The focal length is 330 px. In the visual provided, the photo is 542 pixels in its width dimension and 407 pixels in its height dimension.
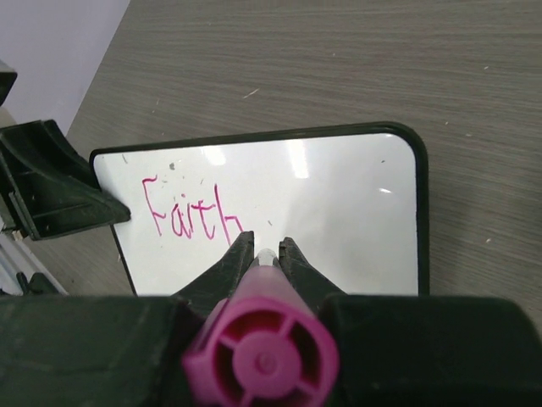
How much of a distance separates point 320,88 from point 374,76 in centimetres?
6.0

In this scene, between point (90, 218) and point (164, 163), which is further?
point (90, 218)

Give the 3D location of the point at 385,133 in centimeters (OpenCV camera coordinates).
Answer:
(5.8, -3.5, 16.8)

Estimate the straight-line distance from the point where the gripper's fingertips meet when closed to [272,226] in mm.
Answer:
81

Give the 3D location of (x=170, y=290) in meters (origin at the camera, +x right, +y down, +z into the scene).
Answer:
(-0.099, 0.085, 0.322)

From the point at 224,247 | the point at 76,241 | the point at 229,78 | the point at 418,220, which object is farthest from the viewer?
the point at 76,241

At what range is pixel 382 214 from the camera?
0.19m

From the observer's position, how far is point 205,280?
0.09m

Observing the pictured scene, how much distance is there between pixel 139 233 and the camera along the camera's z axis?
1.031ft

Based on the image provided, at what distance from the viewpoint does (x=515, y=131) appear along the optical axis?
263 mm

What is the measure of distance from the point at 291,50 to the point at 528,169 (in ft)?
0.93

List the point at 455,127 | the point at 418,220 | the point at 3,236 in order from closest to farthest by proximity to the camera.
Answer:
1. the point at 418,220
2. the point at 455,127
3. the point at 3,236

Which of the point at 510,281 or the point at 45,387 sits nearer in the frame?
the point at 45,387

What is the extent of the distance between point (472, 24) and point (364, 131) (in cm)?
22.6

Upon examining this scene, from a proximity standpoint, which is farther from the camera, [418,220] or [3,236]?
[3,236]

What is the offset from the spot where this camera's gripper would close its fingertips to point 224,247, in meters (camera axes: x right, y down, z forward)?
(-0.035, 0.017, 0.113)

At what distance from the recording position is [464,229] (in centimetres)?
26.3

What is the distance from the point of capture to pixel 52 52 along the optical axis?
634 millimetres

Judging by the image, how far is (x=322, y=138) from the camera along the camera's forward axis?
18.7 centimetres

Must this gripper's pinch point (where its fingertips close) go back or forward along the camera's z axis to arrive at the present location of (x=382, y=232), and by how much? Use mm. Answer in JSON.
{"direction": "forward", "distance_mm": 41}

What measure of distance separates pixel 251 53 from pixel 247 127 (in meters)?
0.11

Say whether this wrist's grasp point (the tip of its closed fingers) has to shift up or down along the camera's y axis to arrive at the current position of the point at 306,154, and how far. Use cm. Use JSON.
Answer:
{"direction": "up", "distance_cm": 4.7}

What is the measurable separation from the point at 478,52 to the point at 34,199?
1.372 ft

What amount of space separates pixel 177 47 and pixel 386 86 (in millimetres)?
368

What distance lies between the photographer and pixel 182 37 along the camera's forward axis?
539 mm

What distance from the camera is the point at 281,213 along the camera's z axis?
0.729 feet

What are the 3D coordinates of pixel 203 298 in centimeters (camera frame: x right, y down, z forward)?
(-1.6, 2.2, 7.8)
